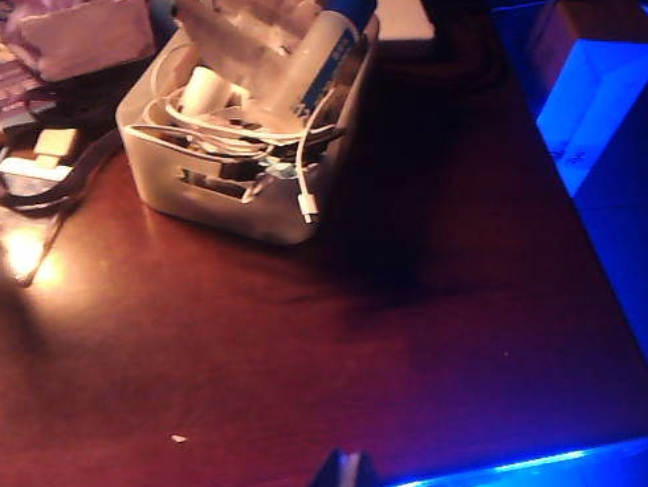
Horizontally, the liquid glue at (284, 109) is offset from the gripper to the left.
Projected onto the approach axis, the distance from the fingertips to the liquid glue comes to 39.3 cm.
